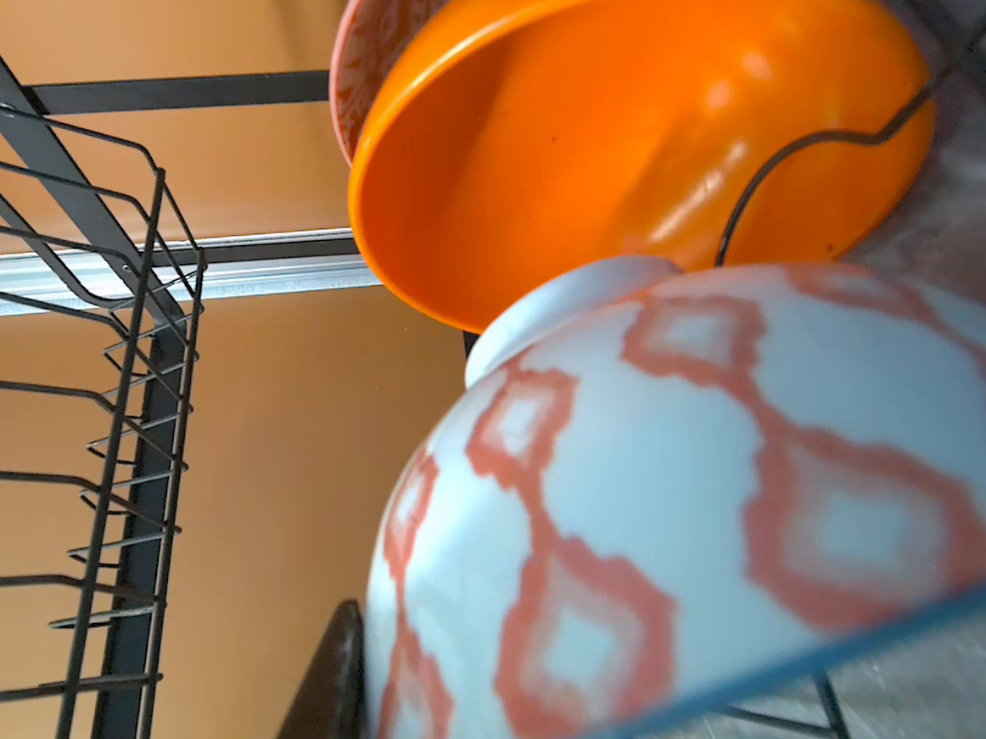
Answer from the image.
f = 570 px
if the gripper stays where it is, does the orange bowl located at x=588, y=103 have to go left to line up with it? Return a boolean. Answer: True
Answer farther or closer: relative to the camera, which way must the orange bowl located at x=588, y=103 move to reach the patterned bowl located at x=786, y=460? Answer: closer
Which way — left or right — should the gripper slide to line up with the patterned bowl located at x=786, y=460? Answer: right
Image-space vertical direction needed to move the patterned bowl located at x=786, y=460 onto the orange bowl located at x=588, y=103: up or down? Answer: up
